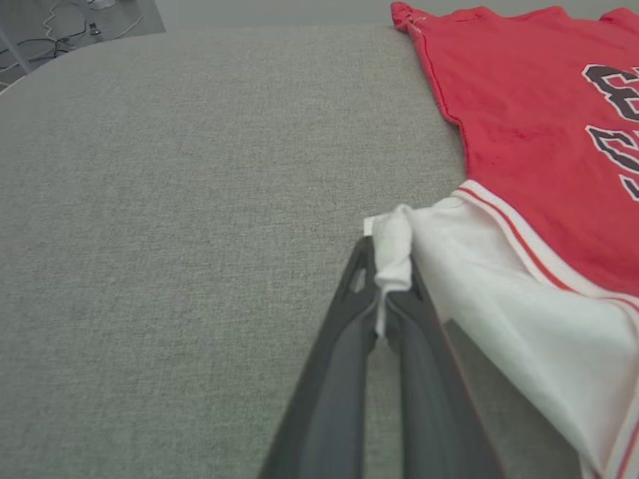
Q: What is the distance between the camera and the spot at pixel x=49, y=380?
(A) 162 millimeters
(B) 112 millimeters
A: (A)
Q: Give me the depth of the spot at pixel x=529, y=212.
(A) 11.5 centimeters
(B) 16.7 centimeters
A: (B)
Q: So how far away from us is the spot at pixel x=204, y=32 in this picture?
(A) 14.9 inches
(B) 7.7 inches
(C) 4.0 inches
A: (A)
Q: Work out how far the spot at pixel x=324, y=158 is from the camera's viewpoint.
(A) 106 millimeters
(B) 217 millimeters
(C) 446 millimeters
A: (B)
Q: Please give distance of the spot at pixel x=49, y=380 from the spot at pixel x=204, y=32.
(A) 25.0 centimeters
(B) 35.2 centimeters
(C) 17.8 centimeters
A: (B)
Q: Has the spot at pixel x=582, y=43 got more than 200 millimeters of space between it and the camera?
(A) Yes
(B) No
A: (A)
